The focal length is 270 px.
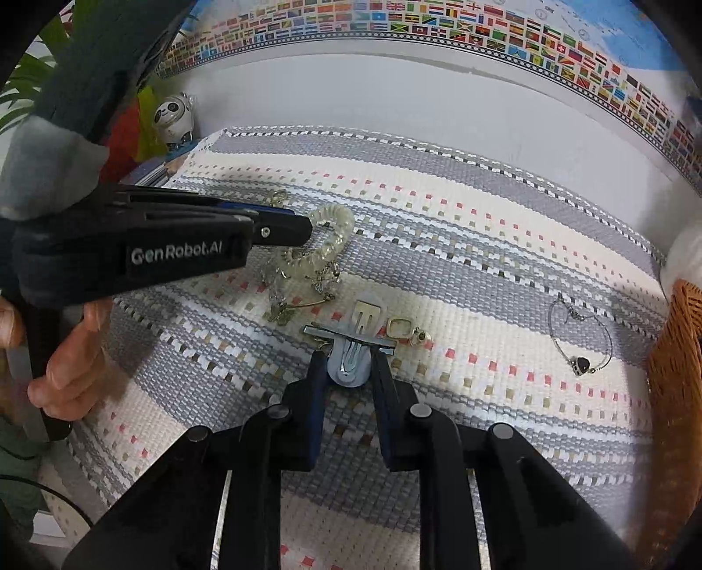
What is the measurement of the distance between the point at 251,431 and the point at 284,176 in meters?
0.219

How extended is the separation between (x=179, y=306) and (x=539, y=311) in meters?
0.237

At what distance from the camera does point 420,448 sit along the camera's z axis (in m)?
0.066

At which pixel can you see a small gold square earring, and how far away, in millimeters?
(400, 328), 142 millimeters

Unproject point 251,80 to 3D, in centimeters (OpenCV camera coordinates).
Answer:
(-12.8, -27.4, 25.3)

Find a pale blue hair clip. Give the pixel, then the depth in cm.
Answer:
[351, 364], 12.5 cm

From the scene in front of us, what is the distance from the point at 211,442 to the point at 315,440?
3.2 cm

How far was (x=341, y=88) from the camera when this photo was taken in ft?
0.771

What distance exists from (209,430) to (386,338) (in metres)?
0.097

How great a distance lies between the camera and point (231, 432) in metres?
0.072

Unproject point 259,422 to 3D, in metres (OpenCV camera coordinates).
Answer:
(-0.027, 0.039, 0.070)

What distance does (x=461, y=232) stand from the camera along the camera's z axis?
18.3 cm

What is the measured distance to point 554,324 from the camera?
138 millimetres

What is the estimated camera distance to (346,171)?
22.4cm

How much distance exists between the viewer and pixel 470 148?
0.236 meters

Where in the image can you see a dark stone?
(582,365)

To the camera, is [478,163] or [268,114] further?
[268,114]

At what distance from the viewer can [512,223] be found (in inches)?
7.36

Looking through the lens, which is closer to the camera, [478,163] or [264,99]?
[478,163]

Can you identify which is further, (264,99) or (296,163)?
(264,99)
